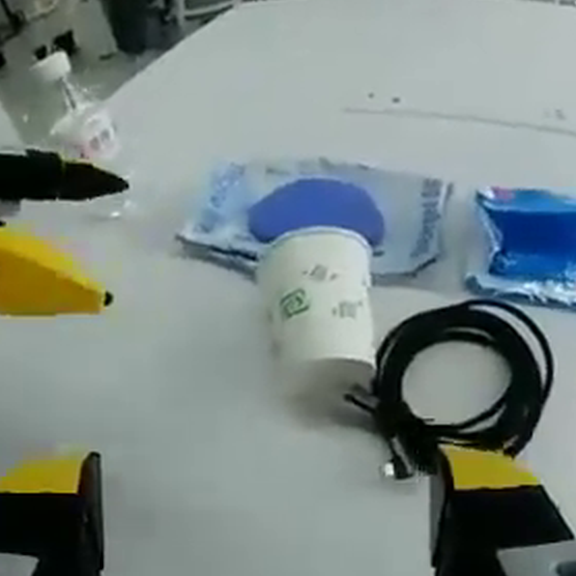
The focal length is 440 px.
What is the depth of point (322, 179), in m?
0.362
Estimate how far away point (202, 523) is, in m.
0.211
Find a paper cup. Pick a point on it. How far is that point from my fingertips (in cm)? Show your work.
Where the fingertips would meet: pixel (298, 449), depth ≈ 12.8 cm
Paper cup: pixel (322, 299), depth ≈ 22.8 cm
Ahead = object depth - fingertip depth = 22.8 - 12.8 = 10.0 cm
Right of the fingertips ≈ 2.0 cm
Down from the fingertips ≈ -4.0 cm
Total distance = √(ahead² + right² + down²) = √(10.0² + 2.0² + (-4.0)²) = 11.0 cm
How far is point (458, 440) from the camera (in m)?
0.200
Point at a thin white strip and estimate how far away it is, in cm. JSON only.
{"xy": [473, 114], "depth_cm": 40.9}
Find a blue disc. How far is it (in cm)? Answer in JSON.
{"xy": [313, 212], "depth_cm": 33.8}
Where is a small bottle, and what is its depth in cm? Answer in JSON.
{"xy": [79, 129], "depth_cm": 35.4}
